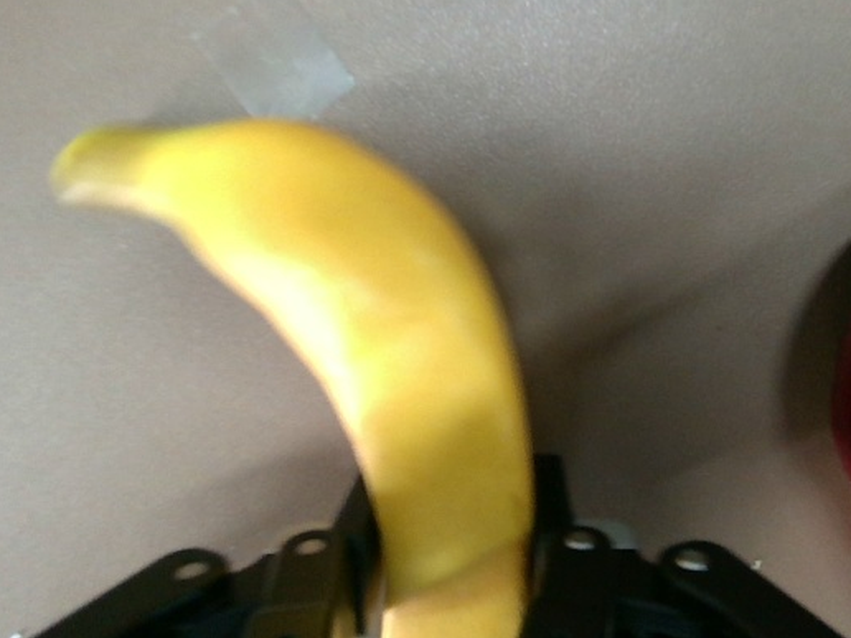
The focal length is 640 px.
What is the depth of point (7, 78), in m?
0.14
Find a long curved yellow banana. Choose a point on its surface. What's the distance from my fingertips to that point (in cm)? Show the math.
Where the fingertips would meet: at (463, 492), depth ≈ 16.4 cm
Long curved yellow banana: at (345, 253), depth ≈ 11.6 cm
Forward = object depth - fingertip depth = 11.6 - 16.4 = -4.8 cm
Right of the fingertips ≈ -1.8 cm
Down from the fingertips ≈ -6.2 cm
Distance = sqrt(forward^2 + right^2 + down^2) = sqrt((-4.8)^2 + (-1.8)^2 + (-6.2)^2) = 8.0 cm
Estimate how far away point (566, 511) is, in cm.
13.1
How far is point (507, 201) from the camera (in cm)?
14.6
